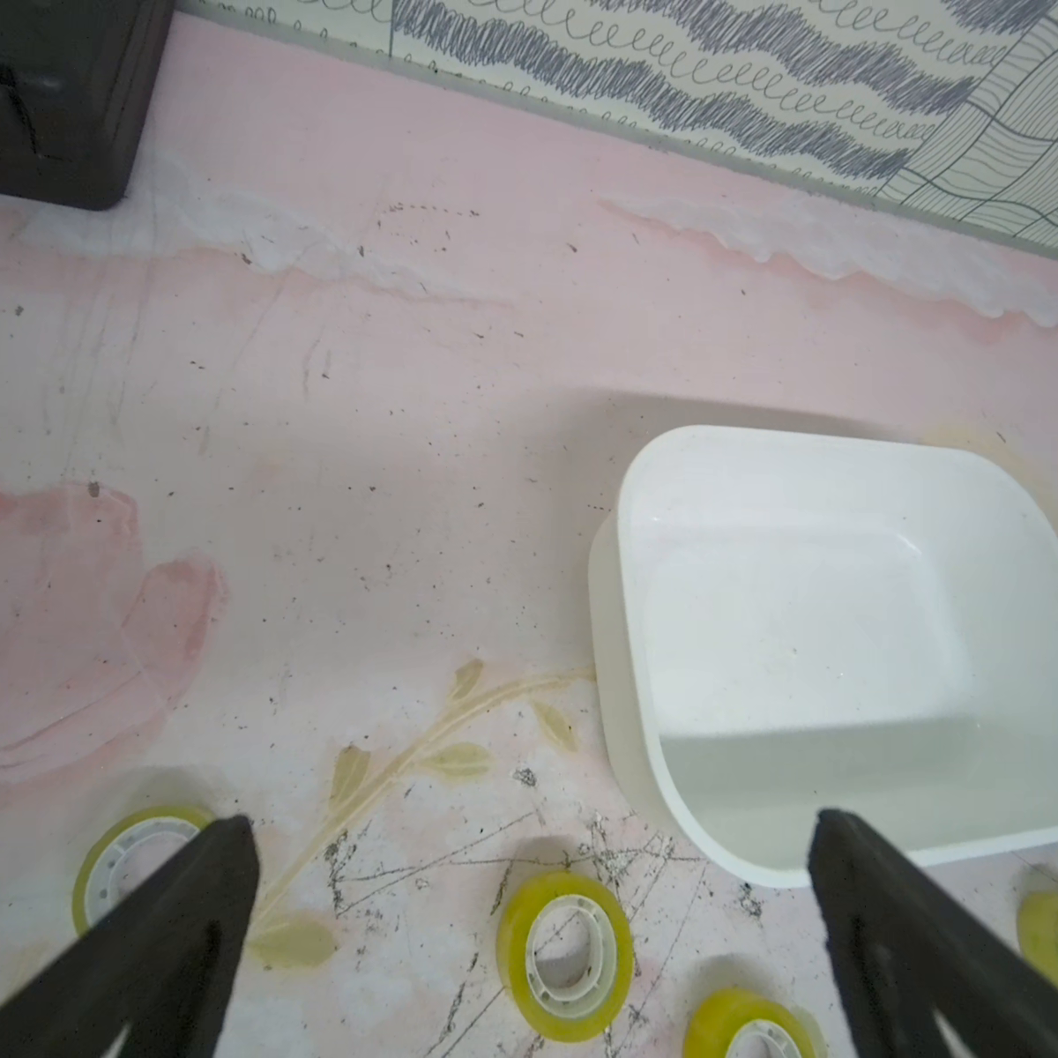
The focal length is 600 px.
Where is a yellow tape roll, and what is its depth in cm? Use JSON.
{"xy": [570, 1011], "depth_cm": 21.1}
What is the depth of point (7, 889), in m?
0.19
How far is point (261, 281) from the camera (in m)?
0.29
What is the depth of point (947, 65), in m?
0.42
